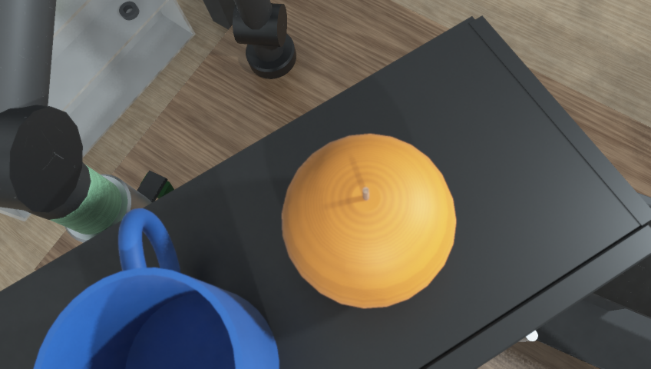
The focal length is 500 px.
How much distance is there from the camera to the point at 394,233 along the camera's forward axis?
202 mm

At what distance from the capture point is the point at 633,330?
79.4 centimetres

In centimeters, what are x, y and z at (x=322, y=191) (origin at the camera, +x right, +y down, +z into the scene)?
(-0.1, 0.3, 21.1)

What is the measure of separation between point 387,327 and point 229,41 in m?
0.901

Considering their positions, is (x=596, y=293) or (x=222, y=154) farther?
(x=222, y=154)

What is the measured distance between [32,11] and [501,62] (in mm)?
311

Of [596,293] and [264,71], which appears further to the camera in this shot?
[264,71]

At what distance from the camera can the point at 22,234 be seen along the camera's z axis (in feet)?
5.599

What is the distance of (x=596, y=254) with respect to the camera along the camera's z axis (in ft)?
0.879

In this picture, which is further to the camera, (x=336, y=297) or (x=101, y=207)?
(x=101, y=207)

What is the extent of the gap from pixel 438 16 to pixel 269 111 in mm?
1090

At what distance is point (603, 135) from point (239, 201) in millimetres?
838

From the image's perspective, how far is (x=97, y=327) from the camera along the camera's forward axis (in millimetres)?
229

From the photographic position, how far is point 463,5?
182.4cm

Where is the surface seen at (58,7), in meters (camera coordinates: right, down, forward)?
(-0.764, -0.506, 1.423)

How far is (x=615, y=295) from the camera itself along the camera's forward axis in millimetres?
684

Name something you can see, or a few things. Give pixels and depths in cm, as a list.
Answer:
- mug (156,317): 27.1 cm

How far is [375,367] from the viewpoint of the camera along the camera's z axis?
0.256 m
